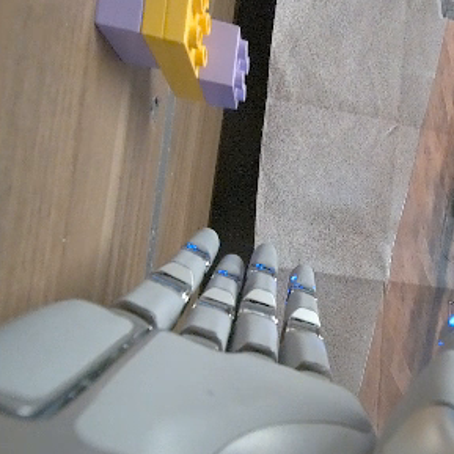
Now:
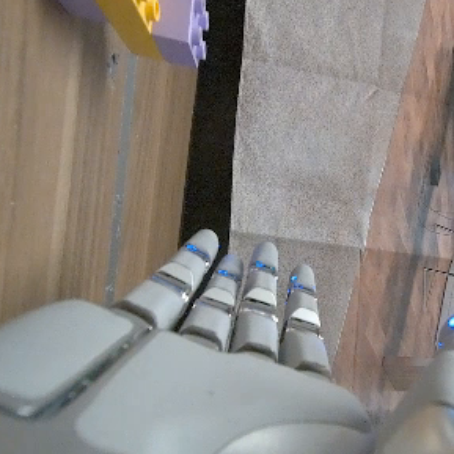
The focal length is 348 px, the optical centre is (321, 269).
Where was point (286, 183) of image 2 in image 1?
[308, 216]
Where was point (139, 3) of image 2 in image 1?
[190, 50]
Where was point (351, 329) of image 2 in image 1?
[375, 364]
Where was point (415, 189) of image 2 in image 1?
[437, 221]
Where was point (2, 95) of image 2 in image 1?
[63, 137]
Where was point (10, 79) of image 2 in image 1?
[71, 122]
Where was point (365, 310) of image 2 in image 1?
[388, 344]
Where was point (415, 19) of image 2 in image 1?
[432, 60]
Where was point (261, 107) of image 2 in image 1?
[284, 144]
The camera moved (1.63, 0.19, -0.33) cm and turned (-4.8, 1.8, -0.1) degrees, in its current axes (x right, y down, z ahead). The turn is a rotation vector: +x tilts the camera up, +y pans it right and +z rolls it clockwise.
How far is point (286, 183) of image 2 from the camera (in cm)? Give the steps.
Same point in image 1: (308, 216)
Lens distortion: small, but non-square pixels can throw off triangulation
Depth by eye ≈ 49.6 cm
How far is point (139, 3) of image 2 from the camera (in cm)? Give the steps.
Same point in image 1: (190, 50)
Lens distortion: small, but non-square pixels can throw off triangulation
Depth by eye ≈ 16.2 cm
